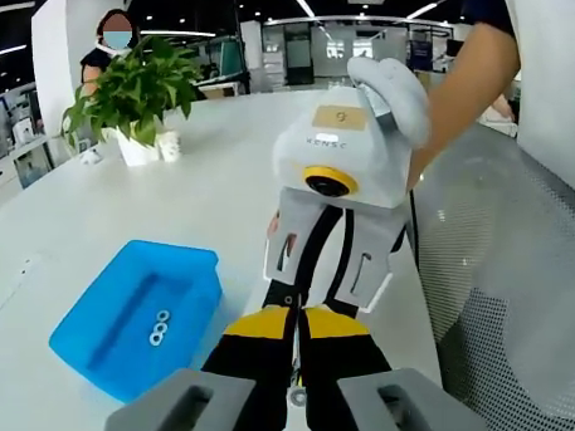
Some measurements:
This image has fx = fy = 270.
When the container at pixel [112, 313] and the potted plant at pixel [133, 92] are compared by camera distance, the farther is the potted plant.
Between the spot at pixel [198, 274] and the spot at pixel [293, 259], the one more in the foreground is the spot at pixel [293, 259].
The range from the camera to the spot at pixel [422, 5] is 3.54 m.
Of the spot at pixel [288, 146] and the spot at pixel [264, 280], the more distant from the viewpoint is the spot at pixel [264, 280].
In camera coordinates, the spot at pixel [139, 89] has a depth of 0.45 m.
